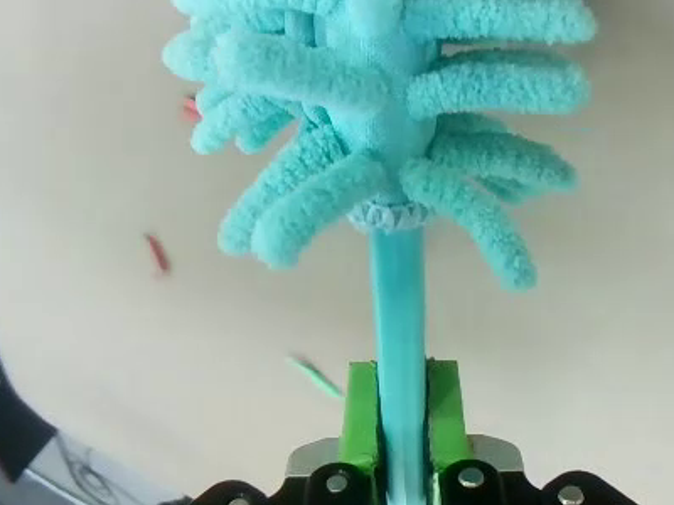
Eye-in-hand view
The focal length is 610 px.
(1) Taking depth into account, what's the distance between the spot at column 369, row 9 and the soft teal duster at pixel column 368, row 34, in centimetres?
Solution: 0.4 centimetres.
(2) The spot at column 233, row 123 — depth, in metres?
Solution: 0.114 metres.
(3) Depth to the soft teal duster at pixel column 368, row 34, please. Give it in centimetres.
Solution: 9.2 centimetres.
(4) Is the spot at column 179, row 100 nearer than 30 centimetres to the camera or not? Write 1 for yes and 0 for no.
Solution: 1
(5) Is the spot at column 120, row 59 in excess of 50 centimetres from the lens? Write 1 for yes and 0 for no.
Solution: 0
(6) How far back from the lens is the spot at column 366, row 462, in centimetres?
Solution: 11.5 centimetres.
